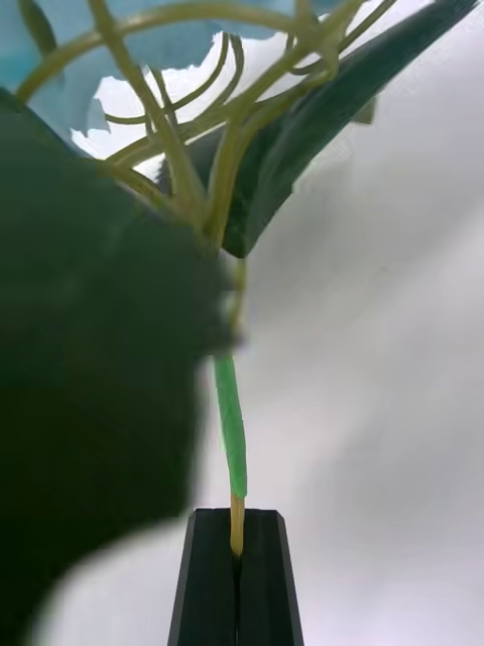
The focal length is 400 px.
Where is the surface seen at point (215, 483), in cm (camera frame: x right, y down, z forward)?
(-1.1, 7.4, 18.2)

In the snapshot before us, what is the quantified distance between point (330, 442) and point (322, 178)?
0.115 meters

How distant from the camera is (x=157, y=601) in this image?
0.188m

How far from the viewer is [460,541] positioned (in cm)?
17.3

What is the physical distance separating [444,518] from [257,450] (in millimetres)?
87

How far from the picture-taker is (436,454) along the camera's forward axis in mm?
171

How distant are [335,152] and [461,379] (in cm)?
11.0

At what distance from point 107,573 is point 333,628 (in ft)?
0.359

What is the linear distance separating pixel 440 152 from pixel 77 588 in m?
0.261

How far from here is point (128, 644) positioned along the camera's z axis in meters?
0.191

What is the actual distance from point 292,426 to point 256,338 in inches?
1.67

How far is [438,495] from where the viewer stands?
17.2 cm

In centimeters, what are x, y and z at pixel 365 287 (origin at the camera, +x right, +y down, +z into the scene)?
(5.4, -1.5, 16.9)

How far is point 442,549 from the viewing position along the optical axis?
0.174 m

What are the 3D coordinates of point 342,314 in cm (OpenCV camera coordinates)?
(4.4, -0.4, 17.1)

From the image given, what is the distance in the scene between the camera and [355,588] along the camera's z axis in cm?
17.8

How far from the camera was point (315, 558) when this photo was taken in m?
0.179

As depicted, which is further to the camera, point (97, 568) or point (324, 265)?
point (97, 568)

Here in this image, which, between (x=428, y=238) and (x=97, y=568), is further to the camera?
(x=97, y=568)

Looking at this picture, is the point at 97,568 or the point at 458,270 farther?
the point at 97,568

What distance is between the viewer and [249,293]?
6.85 inches
